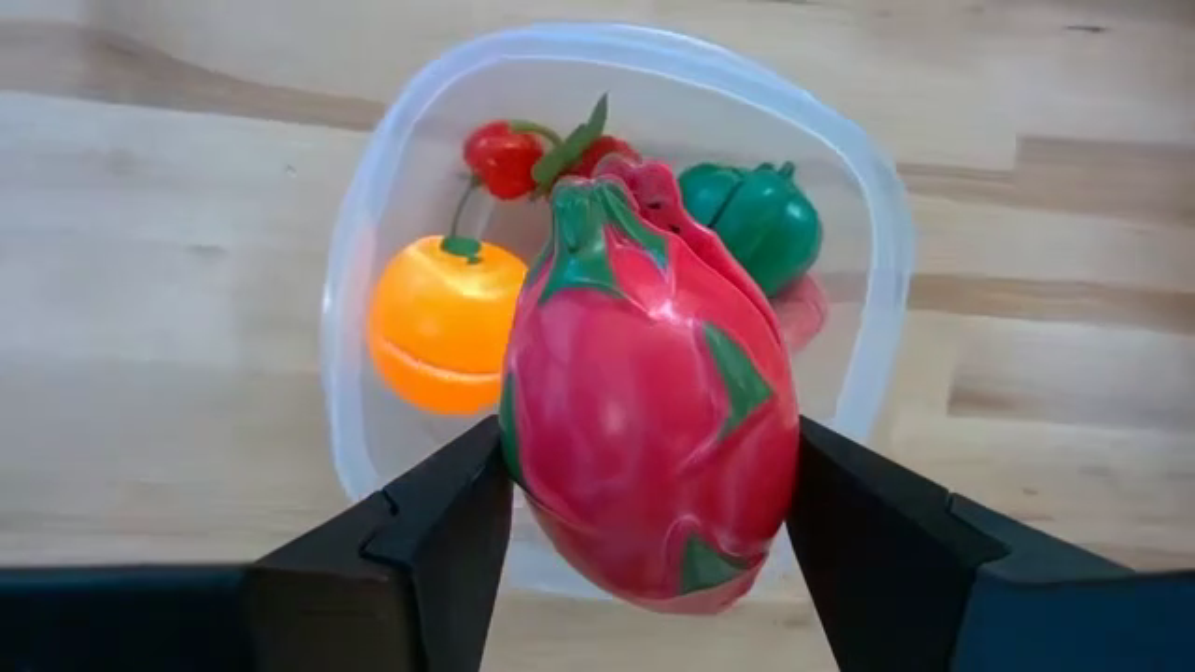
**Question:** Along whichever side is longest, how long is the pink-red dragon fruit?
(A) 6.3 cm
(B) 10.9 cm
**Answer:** (A) 6.3 cm

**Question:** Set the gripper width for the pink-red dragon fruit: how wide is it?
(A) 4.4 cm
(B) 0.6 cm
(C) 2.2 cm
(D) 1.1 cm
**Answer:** (A) 4.4 cm

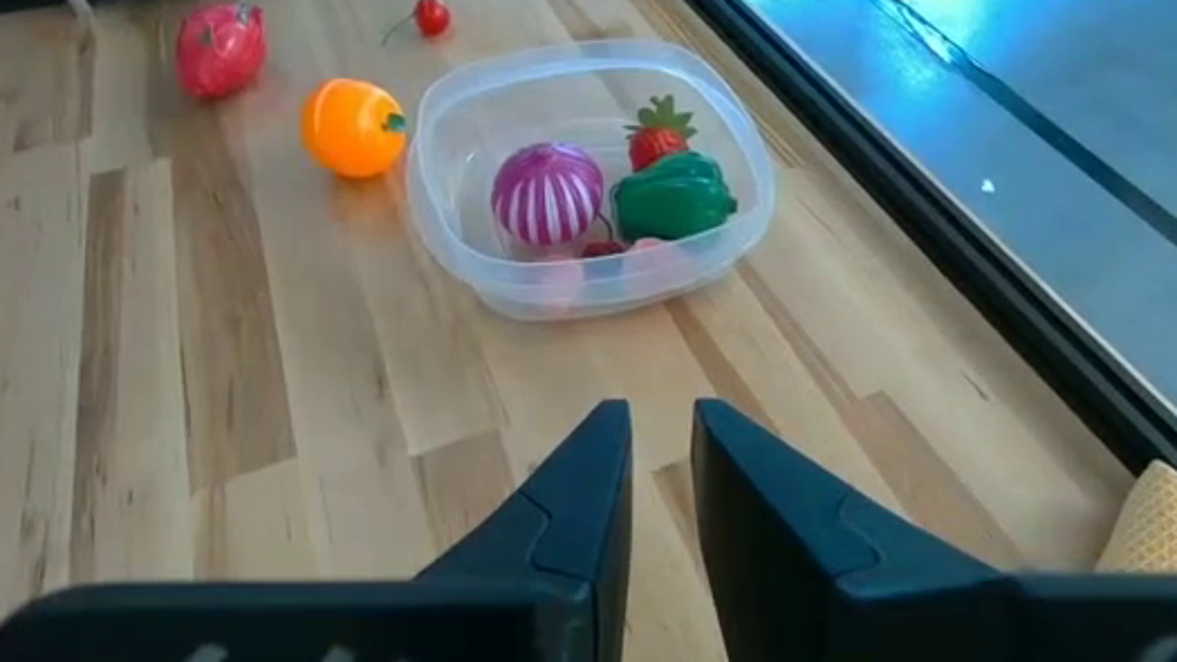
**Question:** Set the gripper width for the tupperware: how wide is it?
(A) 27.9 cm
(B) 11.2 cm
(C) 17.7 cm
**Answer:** (C) 17.7 cm

